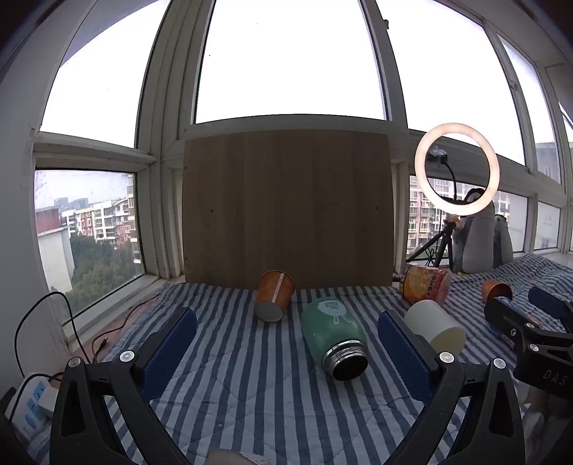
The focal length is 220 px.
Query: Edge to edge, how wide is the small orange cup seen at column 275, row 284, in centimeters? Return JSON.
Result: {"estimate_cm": 5.9}
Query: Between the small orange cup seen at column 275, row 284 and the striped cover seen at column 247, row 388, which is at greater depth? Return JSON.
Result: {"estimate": "small orange cup"}
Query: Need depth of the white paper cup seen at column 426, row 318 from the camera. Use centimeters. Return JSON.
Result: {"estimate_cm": 24.7}
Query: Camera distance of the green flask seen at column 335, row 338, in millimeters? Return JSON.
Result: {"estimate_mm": 238}
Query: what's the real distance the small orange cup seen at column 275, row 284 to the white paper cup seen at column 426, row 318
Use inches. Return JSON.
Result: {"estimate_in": 10.2}
